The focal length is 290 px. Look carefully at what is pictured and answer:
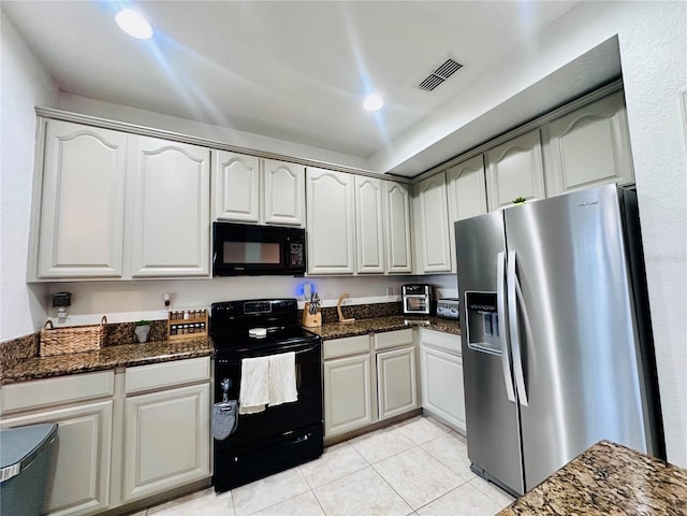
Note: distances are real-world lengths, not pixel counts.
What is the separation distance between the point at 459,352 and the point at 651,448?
3.71 feet

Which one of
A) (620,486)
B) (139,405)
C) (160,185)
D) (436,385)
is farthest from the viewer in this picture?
(436,385)

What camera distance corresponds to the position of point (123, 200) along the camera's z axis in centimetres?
194

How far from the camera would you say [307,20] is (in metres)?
1.57

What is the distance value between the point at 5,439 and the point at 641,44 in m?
3.37

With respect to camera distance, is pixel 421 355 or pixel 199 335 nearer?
pixel 199 335

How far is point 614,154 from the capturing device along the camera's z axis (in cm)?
168

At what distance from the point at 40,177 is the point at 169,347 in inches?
50.3

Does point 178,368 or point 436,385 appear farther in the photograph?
point 436,385

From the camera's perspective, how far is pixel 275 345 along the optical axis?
200cm

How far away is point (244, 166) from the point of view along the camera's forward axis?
2.34 m

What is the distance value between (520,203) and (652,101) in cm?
65

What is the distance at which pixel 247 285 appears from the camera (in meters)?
2.59

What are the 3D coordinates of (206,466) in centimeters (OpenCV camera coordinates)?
(-86, 130, 182)

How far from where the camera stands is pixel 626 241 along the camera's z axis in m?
1.29

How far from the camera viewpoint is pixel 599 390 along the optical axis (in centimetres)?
133

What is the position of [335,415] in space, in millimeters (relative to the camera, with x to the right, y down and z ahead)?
(-63, 1230, 2266)

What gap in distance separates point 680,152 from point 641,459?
1262 millimetres

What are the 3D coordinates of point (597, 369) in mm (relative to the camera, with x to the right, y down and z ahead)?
(1172, 513, 1337)

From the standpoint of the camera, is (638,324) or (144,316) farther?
(144,316)

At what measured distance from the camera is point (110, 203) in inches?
74.8

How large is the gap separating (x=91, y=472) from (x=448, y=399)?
2.38 m

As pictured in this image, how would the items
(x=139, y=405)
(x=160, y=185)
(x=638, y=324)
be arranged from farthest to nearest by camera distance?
(x=160, y=185) > (x=139, y=405) > (x=638, y=324)
